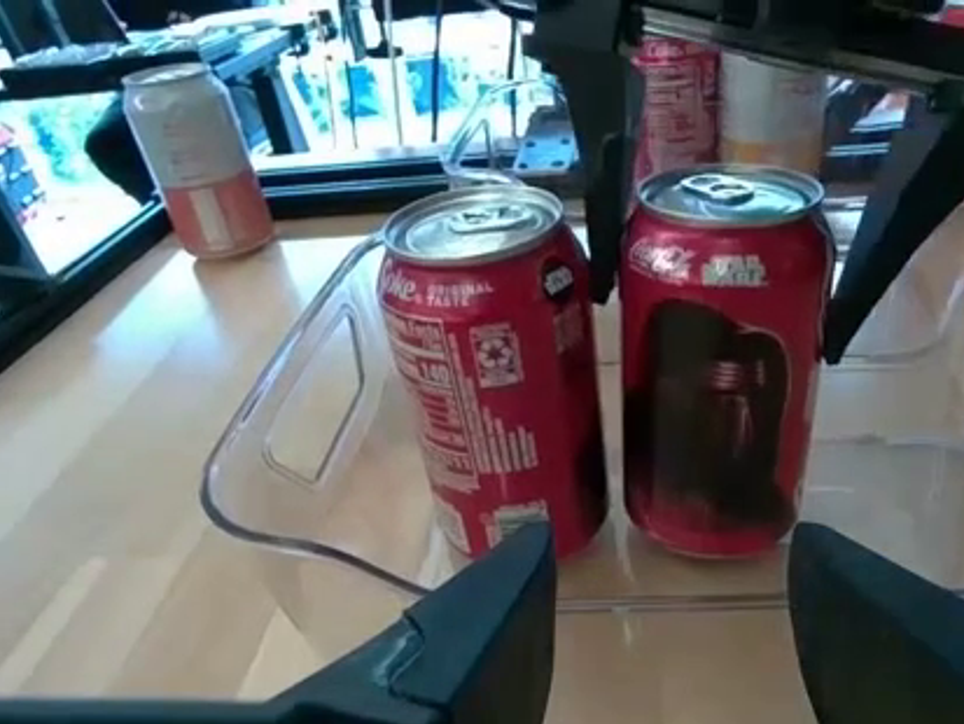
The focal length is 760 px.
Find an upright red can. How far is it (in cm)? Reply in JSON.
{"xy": [727, 360], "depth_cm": 21.5}
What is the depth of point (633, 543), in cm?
28.9
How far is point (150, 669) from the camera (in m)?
0.261
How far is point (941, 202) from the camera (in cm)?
20.8
